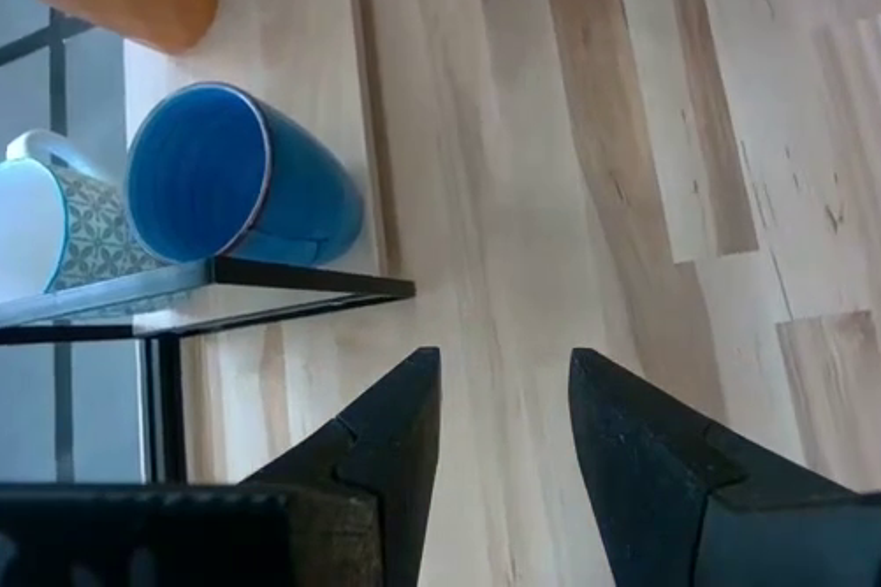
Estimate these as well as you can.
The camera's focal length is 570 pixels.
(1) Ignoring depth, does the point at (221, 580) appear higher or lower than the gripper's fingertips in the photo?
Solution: lower
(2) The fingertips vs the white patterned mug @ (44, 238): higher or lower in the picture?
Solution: lower
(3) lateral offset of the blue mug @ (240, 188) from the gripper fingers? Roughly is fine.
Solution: left 0.13 m
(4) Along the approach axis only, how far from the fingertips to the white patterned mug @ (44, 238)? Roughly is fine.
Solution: 0.18 m
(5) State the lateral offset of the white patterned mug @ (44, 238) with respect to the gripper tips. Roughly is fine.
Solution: left 0.22 m
